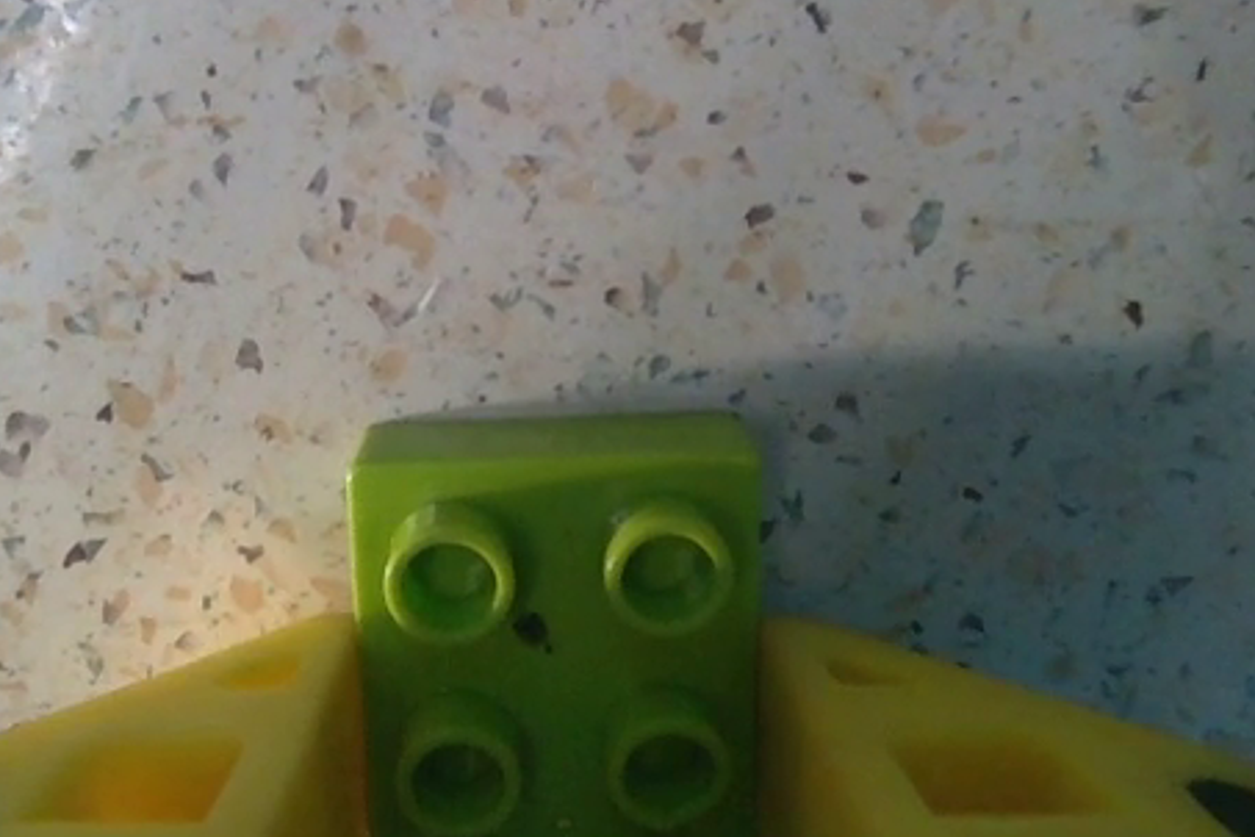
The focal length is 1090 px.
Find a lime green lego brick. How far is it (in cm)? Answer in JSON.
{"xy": [555, 569], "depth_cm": 8.3}
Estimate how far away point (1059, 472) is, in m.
0.094
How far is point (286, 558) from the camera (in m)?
0.092
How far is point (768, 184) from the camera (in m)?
0.088
